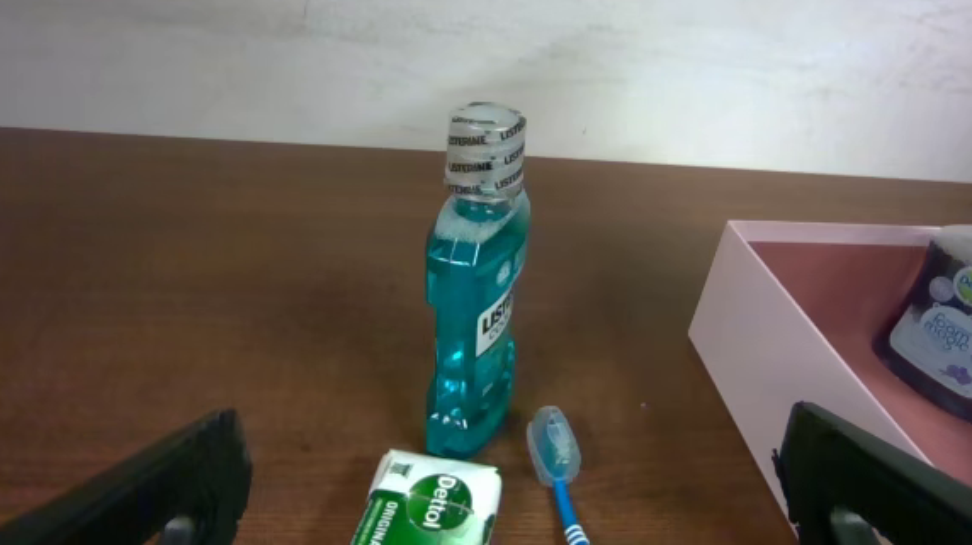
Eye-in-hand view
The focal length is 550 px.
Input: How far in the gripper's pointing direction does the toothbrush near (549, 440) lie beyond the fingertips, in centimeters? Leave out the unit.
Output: 13.3
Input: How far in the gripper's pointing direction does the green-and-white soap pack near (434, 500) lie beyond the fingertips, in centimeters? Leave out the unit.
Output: 8.7
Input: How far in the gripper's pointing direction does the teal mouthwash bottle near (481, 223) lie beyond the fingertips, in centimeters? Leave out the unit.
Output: 13.3
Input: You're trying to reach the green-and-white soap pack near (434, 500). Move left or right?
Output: left
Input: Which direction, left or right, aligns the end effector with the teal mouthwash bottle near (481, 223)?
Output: left
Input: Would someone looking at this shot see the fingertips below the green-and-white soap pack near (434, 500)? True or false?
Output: False.
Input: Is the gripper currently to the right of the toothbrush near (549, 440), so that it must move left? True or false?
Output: False.
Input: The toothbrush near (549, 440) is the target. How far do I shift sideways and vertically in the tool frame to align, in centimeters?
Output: right by 1.5, down by 13.9
